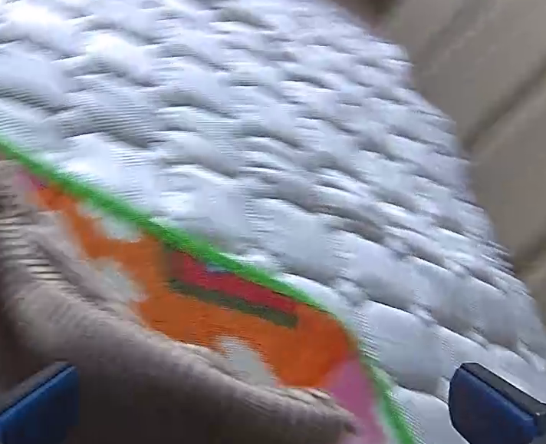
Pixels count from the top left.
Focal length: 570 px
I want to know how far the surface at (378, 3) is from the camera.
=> The surface at (378, 3) sits about 153.8 centimeters away.
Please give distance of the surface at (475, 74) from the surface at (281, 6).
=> Looks like 27.1 centimeters.
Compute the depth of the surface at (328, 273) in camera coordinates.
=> About 40.7 centimeters.
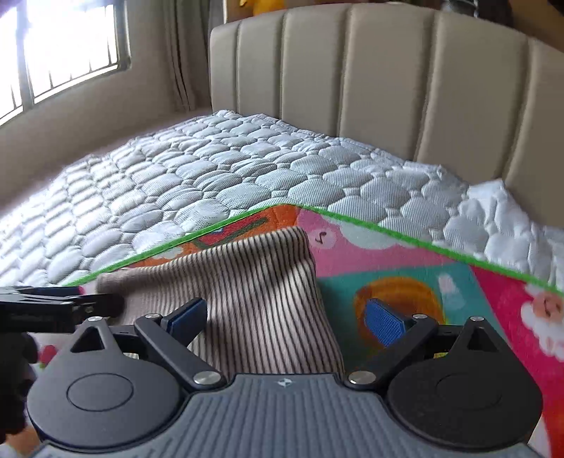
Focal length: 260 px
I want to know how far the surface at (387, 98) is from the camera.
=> The surface at (387, 98) sits about 43.6 centimeters away.
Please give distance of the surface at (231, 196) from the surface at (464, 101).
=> Looks like 43.0 centimeters.
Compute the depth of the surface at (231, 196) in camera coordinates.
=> About 37.8 centimeters.
